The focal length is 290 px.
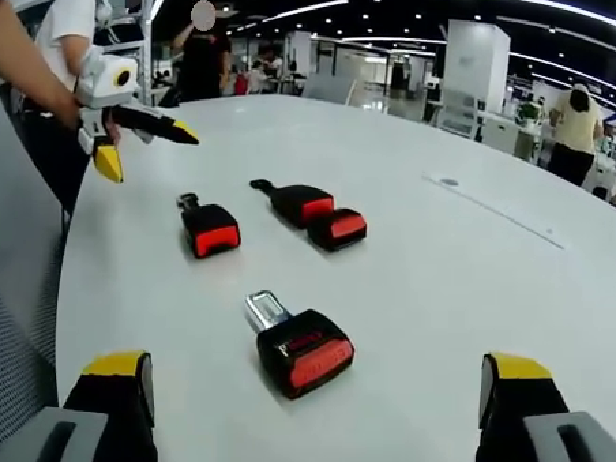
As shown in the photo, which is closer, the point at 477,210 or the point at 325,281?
the point at 325,281

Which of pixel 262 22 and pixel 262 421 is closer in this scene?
pixel 262 421

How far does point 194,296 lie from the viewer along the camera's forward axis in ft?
0.764

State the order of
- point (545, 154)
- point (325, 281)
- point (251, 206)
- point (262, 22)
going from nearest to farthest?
point (325, 281), point (251, 206), point (545, 154), point (262, 22)

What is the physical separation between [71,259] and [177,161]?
362mm

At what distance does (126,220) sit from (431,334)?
15.20 inches

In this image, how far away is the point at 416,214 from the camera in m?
0.404

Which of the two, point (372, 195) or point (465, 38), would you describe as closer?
point (372, 195)

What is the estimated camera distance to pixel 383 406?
0.511ft

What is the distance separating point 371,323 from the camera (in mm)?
221

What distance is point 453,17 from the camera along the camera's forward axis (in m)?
4.139

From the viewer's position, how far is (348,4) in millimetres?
4951

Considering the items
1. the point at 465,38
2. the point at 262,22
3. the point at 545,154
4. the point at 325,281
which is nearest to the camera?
the point at 325,281

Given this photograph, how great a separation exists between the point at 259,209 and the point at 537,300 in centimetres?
37.1

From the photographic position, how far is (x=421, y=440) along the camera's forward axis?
0.132 meters

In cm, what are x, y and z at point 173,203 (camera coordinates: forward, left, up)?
(38.6, 19.4, 4.0)

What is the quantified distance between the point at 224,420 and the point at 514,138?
4530 mm

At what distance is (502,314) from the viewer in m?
0.230

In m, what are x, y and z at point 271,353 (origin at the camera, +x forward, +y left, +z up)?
(0.165, 0.022, -0.075)

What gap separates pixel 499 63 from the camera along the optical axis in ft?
12.512

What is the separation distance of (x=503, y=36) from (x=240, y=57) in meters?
5.774

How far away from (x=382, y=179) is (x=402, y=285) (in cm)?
30.6

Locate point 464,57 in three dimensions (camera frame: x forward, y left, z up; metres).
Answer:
(4.089, -2.910, 3.240)
